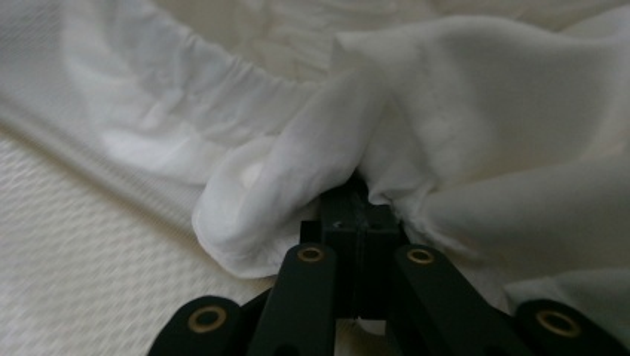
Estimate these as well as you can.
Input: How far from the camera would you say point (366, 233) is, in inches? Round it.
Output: 3 in
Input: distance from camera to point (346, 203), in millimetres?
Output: 90 mm
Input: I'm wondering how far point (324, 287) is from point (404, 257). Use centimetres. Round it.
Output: 2 cm
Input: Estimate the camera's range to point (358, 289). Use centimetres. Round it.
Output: 8 cm
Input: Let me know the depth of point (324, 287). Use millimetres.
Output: 61 mm
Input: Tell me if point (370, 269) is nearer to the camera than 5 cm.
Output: nope
